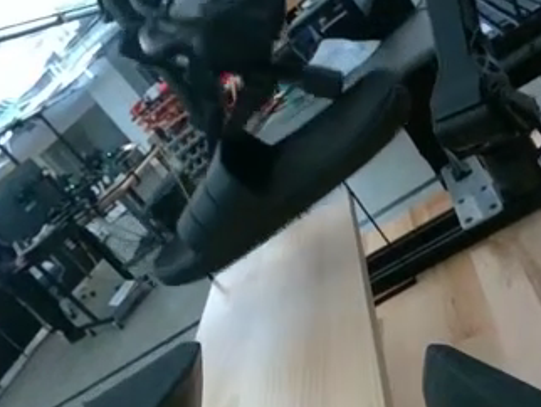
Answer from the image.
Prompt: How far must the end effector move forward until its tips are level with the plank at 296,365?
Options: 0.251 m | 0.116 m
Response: 0.251 m

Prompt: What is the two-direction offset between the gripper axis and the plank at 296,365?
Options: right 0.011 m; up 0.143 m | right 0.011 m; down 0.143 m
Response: right 0.011 m; down 0.143 m

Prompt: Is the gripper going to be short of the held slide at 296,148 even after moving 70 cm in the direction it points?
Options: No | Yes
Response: No

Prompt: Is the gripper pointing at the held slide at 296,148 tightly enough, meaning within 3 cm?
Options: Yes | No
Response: Yes

